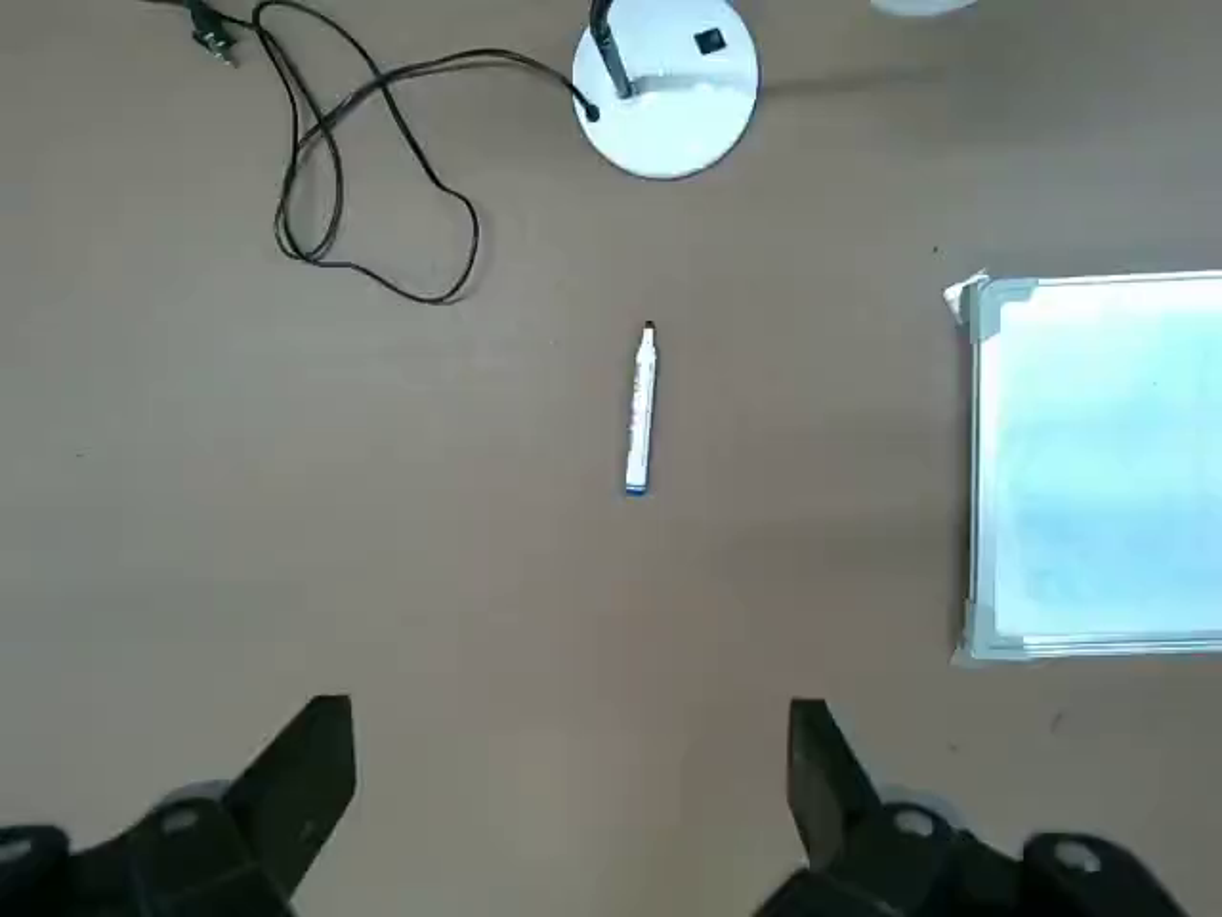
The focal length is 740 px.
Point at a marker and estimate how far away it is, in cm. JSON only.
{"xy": [638, 413], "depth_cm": 58.1}
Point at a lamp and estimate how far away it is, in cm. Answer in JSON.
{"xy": [665, 85], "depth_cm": 54.7}
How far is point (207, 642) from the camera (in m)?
0.634
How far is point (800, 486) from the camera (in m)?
0.588
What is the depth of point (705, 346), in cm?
58.0
